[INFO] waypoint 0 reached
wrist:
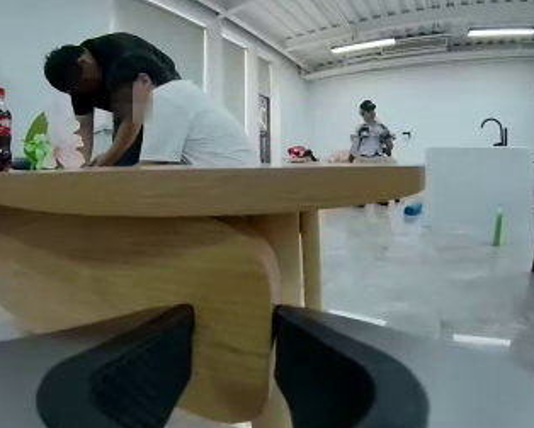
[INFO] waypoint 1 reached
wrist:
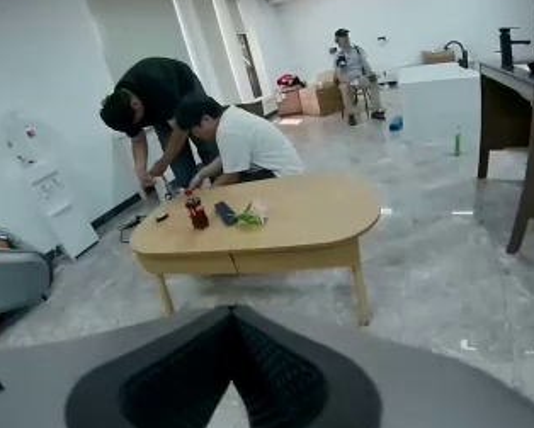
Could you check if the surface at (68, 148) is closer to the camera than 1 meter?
no
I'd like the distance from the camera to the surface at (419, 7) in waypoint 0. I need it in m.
3.04 meters
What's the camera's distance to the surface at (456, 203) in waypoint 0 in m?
1.60 meters
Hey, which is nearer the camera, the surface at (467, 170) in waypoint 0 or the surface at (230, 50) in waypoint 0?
the surface at (467, 170) in waypoint 0
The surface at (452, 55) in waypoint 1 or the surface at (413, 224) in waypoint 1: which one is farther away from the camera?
the surface at (452, 55) in waypoint 1
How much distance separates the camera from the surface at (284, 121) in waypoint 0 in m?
5.03 meters
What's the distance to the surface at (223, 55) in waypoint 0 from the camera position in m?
3.62 meters
